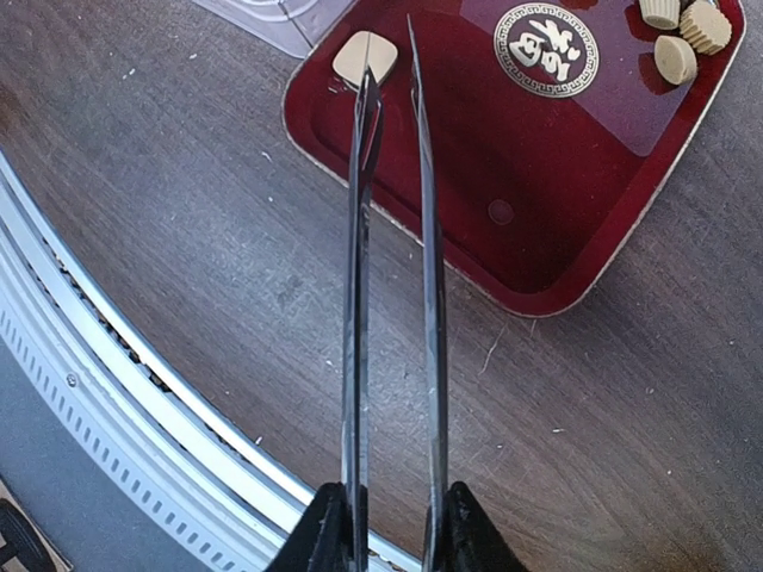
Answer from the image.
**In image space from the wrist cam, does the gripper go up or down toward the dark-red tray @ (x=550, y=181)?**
Up.

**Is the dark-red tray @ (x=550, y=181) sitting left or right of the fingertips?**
Right.

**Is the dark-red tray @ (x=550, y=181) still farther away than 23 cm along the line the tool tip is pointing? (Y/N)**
N.

